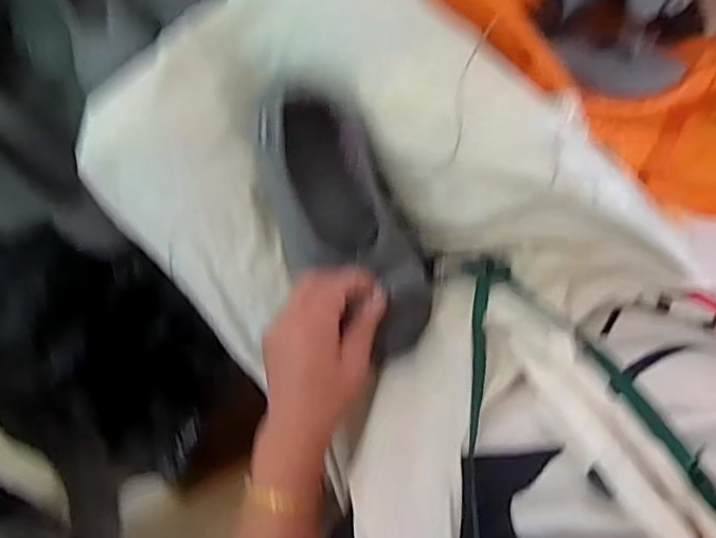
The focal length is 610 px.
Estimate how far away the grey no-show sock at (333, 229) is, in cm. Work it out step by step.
Edges: (276, 92), (399, 354)
True size ≈ 23.2 cm
Size in the image = √((399 − 276)² + (354 − 92)²) = 289 px
Distance from the camera = focal length × true size / size in the image = 610 × 23.2 / 289 = 49.0 cm
